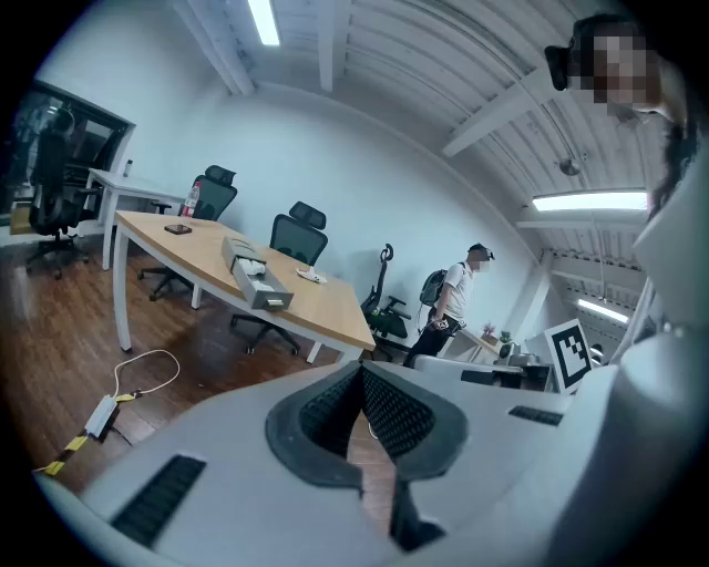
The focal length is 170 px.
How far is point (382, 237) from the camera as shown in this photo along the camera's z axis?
206.7 cm

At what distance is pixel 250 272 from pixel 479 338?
8.773ft

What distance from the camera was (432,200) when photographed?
6.671 feet

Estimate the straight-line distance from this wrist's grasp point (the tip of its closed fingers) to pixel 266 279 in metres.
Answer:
0.540

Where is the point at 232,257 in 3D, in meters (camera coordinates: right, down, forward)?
(-0.414, -0.082, 0.480)

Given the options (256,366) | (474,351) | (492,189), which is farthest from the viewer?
(474,351)

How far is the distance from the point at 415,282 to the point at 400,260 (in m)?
0.389

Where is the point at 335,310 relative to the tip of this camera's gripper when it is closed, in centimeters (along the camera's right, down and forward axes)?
(-9.1, 5.8, 53.2)

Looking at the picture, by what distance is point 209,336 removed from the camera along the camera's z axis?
3.266 feet

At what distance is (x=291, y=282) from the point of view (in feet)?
2.280

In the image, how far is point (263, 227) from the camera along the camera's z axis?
6.058 ft

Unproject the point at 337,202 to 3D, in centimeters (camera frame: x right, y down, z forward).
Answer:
(-23.1, -97.5, 191.0)

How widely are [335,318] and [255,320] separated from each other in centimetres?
113.7

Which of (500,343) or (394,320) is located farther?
(500,343)

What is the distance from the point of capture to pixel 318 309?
0.578 m

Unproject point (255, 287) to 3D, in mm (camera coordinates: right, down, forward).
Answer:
(-251, 13, 379)

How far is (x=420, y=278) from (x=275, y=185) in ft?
7.360

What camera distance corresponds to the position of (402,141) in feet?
5.896

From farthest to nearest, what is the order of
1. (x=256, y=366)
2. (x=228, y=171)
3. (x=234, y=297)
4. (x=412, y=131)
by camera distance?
1. (x=412, y=131)
2. (x=228, y=171)
3. (x=256, y=366)
4. (x=234, y=297)

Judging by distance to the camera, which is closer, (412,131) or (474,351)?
(412,131)

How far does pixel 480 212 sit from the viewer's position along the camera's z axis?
2.127 metres

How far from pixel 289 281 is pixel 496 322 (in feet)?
11.674

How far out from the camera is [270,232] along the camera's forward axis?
73.63 inches

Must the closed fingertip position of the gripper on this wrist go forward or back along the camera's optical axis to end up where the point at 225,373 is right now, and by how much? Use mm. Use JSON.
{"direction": "forward", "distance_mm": 707}

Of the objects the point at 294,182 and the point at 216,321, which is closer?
the point at 216,321

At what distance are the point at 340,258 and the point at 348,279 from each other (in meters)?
0.284

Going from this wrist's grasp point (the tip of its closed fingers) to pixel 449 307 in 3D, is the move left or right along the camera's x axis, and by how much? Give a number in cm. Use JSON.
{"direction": "right", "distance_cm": 86.0}
